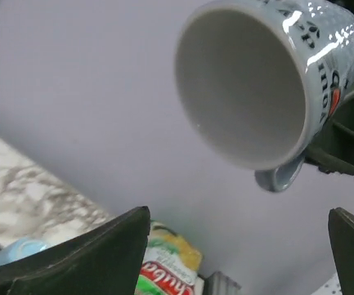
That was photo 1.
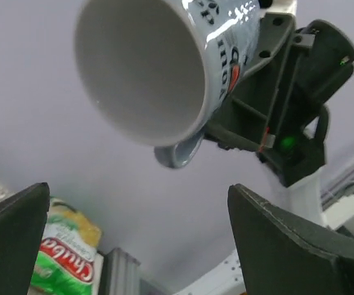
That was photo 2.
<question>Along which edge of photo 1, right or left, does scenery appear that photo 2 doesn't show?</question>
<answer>Left</answer>
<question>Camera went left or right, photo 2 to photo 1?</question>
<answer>Left</answer>
